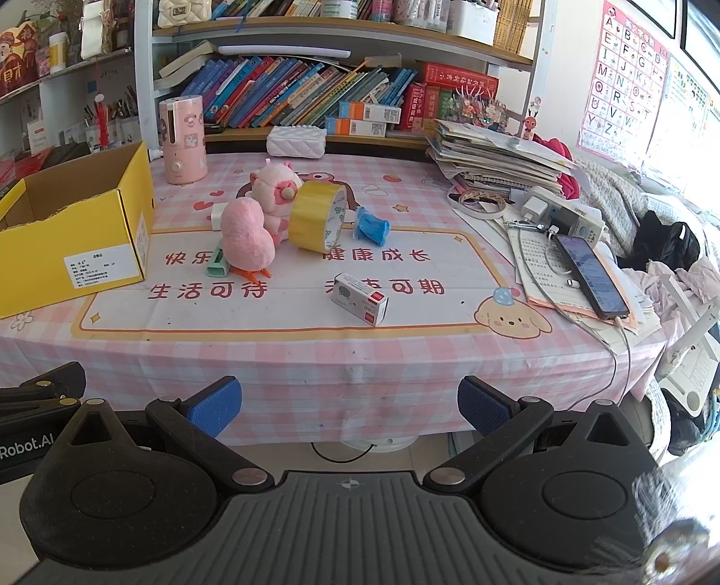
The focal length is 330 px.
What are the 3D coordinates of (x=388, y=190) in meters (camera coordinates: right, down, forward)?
(0.070, -0.195, 0.578)

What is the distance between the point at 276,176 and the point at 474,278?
0.864ft

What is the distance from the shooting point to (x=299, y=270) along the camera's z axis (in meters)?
0.38

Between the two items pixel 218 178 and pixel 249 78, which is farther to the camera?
pixel 249 78

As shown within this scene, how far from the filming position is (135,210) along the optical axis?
0.33 meters

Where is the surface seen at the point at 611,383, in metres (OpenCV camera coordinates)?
(0.349, 0.111, 0.335)

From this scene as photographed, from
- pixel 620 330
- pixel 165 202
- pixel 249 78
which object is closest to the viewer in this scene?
pixel 620 330

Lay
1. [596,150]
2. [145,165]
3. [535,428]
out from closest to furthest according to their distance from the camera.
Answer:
[535,428] < [145,165] < [596,150]

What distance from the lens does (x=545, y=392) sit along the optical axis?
333 millimetres

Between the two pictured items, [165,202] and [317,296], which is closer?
[317,296]

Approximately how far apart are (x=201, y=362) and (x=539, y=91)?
890 mm

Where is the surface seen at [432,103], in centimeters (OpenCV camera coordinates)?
(22.2, -52.1, 76.6)

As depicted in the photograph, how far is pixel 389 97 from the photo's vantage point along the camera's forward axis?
0.72 m

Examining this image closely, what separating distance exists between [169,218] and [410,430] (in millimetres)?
444

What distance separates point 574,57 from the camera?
742 mm

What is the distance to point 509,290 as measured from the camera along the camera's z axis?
38.6 cm

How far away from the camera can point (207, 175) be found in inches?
22.79

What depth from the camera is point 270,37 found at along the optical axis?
23.87 inches

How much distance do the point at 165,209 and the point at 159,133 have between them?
0.37 m

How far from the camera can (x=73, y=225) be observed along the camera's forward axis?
254 millimetres

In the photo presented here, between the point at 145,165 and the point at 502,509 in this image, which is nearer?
the point at 502,509

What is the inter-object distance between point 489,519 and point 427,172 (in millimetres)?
732

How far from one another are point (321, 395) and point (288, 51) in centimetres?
73.0
